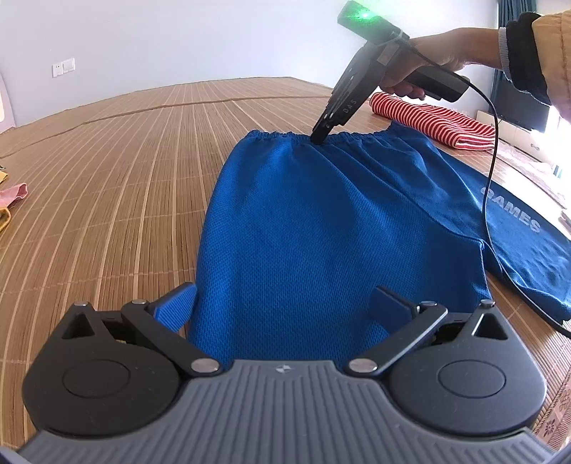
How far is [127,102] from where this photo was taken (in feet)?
2.637

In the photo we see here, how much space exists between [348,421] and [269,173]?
235 mm

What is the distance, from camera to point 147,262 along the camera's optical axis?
171mm

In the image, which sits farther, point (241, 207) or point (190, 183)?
point (190, 183)

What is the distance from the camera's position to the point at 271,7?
122.8 centimetres

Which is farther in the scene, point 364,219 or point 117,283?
point 364,219

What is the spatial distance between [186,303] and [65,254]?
14.2 centimetres

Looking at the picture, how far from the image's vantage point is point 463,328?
7.1cm

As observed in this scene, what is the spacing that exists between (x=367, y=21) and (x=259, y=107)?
39.4cm

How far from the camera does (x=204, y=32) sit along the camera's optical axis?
1.202 m

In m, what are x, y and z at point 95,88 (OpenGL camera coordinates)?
(-1.140, 0.839, -1.121)

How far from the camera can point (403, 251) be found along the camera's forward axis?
0.185 meters

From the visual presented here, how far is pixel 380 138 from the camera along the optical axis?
35.1cm

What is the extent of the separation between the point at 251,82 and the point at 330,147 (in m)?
1.013

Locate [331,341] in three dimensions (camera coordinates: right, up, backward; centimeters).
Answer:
(2.5, -6.1, -13.3)

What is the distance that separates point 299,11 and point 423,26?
48.06 inches

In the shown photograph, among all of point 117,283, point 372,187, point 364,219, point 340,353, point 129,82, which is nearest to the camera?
point 340,353

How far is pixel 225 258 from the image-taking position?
6.72 inches

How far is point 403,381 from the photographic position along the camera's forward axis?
0.052 metres

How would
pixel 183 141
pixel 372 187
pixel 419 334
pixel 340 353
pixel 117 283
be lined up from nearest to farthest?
pixel 419 334 → pixel 340 353 → pixel 117 283 → pixel 372 187 → pixel 183 141

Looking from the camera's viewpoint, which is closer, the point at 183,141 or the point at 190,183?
the point at 190,183

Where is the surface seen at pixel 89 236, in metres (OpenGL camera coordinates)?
(-0.173, -0.007, -0.186)

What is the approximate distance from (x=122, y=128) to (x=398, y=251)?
57.7 cm
